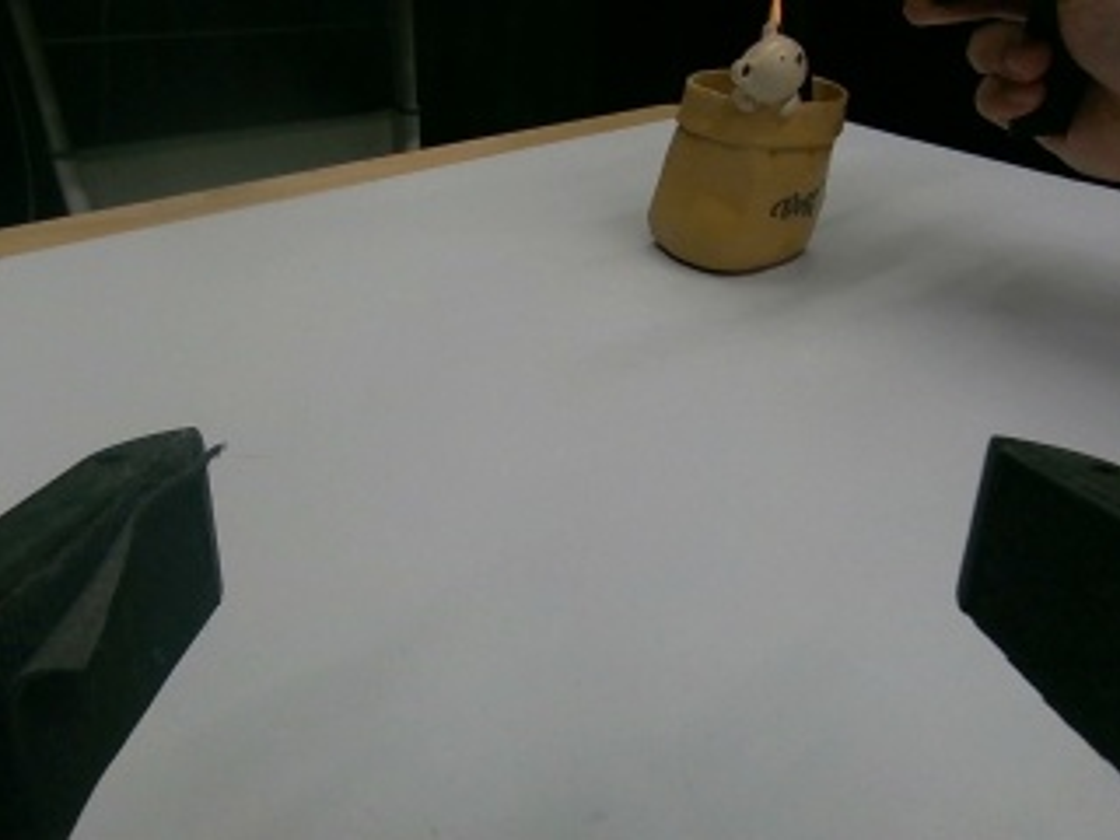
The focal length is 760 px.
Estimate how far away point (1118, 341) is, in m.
0.32
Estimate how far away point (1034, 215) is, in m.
0.45
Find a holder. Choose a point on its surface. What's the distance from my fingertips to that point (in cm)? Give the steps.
Where the fingertips would meet: at (581, 464), depth ≈ 11.2 cm
Holder: at (747, 187), depth ≈ 33.4 cm
Ahead = object depth - fingertip depth = 33.4 - 11.2 = 22.2 cm
Right of the fingertips ≈ 9.5 cm
Down from the fingertips ≈ -10.9 cm
Straight-line distance = √(ahead² + right² + down²) = √(22.2² + 9.5² + (-10.9)²) = 26.5 cm
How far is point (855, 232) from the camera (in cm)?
41.5
